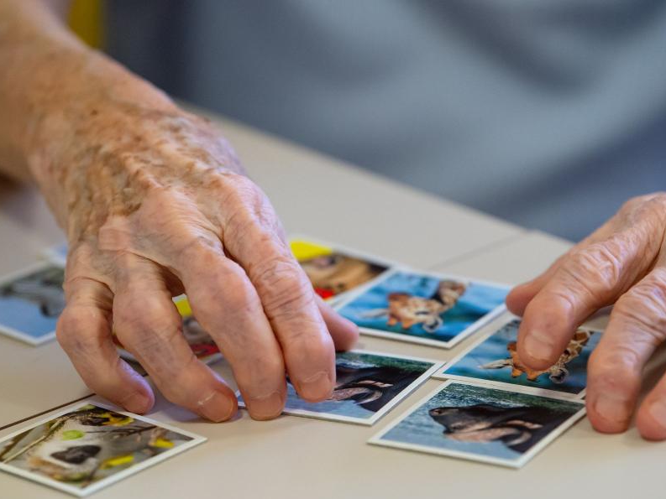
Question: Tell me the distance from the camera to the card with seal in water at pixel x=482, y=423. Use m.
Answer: 0.471

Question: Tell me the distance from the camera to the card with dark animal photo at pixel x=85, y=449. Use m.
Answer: 0.470

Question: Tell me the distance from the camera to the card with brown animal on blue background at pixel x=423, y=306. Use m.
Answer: 0.568

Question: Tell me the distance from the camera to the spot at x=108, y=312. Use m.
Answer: 0.507

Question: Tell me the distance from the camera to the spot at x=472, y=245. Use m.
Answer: 0.642

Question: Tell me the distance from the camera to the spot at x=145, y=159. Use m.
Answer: 0.543

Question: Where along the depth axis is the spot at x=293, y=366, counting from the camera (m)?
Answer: 0.479

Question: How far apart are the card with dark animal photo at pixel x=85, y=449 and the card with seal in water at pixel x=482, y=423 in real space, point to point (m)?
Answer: 0.132

